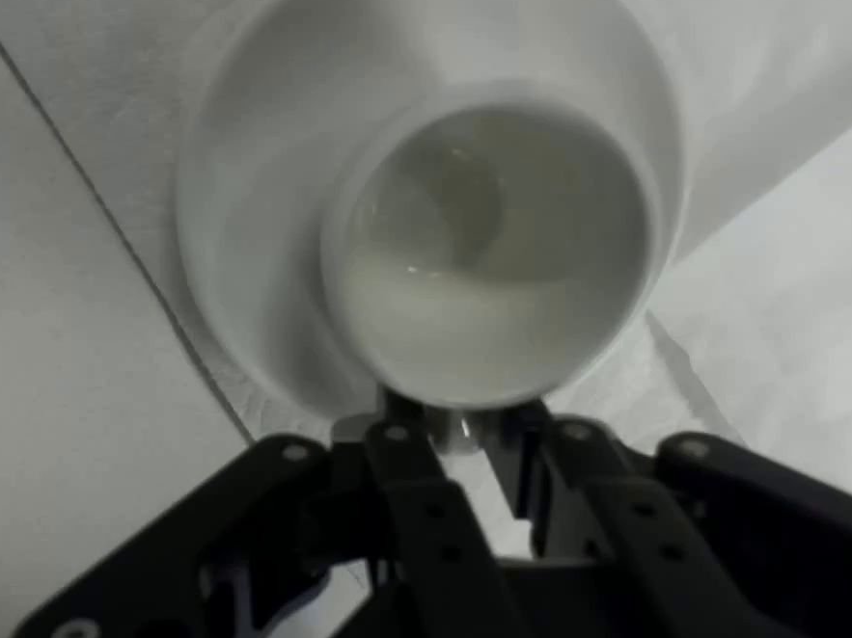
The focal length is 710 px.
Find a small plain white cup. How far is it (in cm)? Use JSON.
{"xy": [505, 209], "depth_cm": 16.6}
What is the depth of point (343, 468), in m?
0.12
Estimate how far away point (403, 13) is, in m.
0.15
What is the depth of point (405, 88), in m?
0.16
